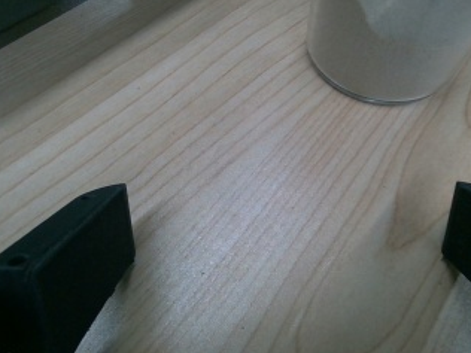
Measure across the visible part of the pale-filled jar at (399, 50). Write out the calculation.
Real size ≈ 4.9 cm
Endpoints: (309, 50), (465, 50)
Size in the image = 465 - 309 = 156 px
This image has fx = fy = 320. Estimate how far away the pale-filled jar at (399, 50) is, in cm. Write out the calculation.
Depth = focal length × real size / size in the image = 320 × 4.9 / 156 = 10.1 cm
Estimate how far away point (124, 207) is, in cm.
7.5
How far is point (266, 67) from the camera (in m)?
0.122
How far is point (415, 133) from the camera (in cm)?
11.1
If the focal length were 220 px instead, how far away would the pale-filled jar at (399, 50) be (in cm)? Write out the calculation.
Depth = focal length × real size / size in the image = 220 × 4.9 / 156 = 6.9 cm
